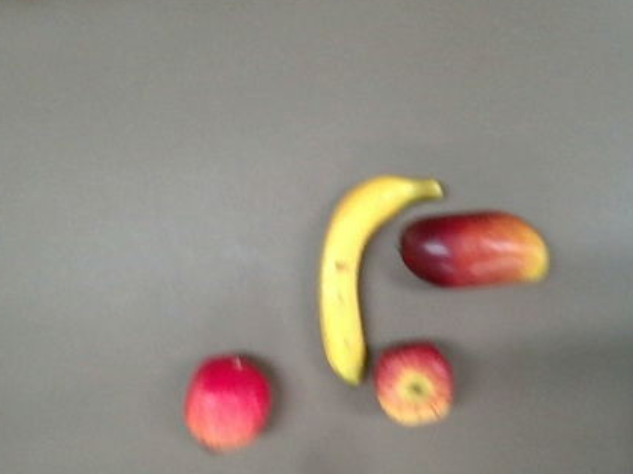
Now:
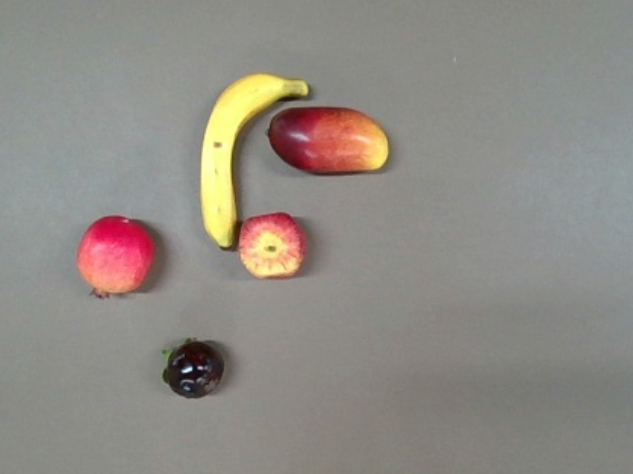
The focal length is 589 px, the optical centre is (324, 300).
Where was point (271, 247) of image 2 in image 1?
[416, 388]
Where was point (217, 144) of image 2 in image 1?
[339, 265]
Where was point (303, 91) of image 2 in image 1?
[436, 192]
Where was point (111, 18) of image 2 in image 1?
[205, 125]
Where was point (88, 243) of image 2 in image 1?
[197, 394]
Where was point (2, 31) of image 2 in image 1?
[85, 150]
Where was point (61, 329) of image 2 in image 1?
out of view
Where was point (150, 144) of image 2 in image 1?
[257, 265]
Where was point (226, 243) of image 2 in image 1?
[355, 379]
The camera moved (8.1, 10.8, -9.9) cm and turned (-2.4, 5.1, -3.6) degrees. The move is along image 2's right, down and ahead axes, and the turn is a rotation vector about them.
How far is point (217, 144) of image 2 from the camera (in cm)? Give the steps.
Match in image 1: (339, 265)
Lens distortion: small
With the camera's turn undone = (339, 265) rotated by (2.4, -5.1, 3.6) degrees = (289, 239)
Disparity in y = 239 − 144 = 95 px
Pixels from centre = 239 − 300 = -61 px
Depth = (focal length × move down − pixels from centre × move ahead) / disparity = (589 × 10.8 − (-61) × (-9.9)) / 95 = (6361.2 − 603.9) / 95 = 5757.3 / 95 = 60.6 cm
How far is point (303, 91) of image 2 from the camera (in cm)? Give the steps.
Match in image 1: (436, 192)
Lens distortion: small
With the camera's turn undone = (436, 192) rotated by (2.4, -5.1, 3.6) degrees = (390, 174)
Disparity in x = 390 − 303 = 87 px
Pixels from centre = 390 − 324 = 66 px
Depth = (focal length × move right − pixels from centre × move ahead) / disparity = (589 × 8.1 − 66 × (-9.9)) / 87 = (4770.9 − (-653.4)) / 87 = 5424.3 / 87 = 62.3 cm
